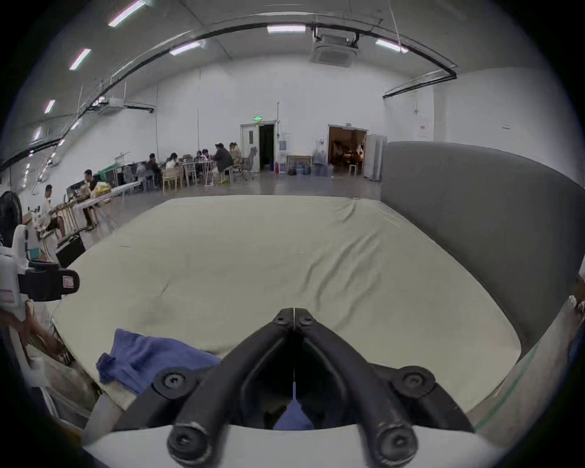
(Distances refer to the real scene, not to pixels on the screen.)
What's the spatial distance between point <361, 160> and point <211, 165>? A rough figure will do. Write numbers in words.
twenty feet
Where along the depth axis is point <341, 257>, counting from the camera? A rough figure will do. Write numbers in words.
two feet
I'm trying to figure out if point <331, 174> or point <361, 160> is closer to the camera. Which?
point <331, 174>
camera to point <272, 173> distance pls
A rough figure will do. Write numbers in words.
twenty-one feet
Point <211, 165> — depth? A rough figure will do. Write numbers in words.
fifteen feet
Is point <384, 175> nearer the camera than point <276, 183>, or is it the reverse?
point <384, 175>
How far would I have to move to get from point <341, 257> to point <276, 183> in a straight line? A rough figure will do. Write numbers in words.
fifteen feet
